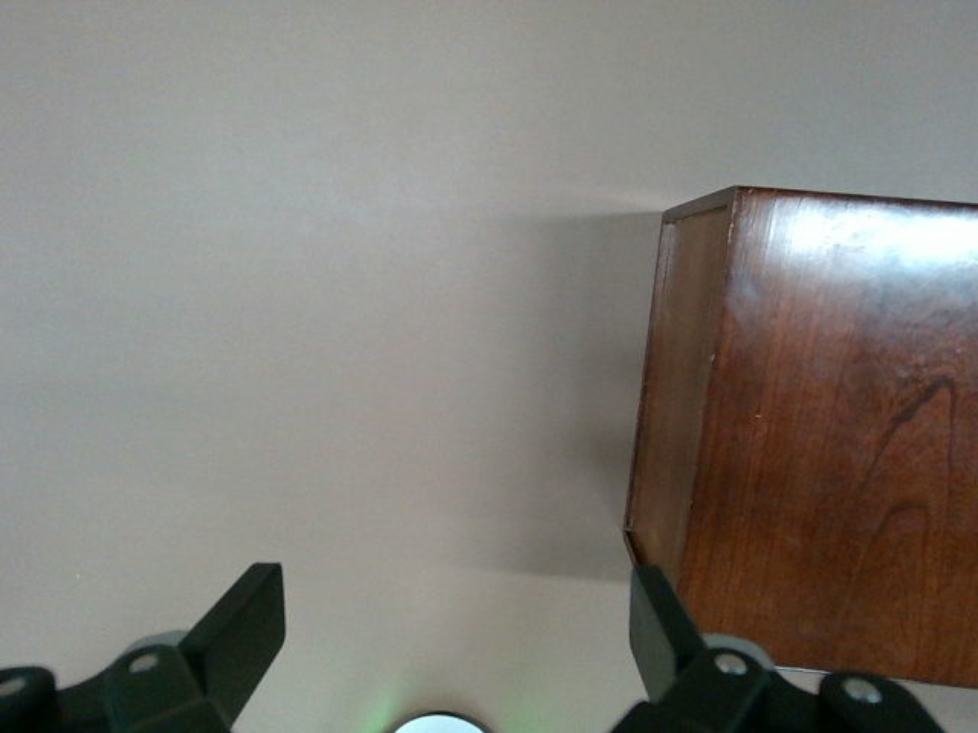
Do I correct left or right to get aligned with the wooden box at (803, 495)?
Right.

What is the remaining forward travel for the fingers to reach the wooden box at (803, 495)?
0.248 m.

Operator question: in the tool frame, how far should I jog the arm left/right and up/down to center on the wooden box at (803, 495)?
0.228 m right, 0.046 m down.

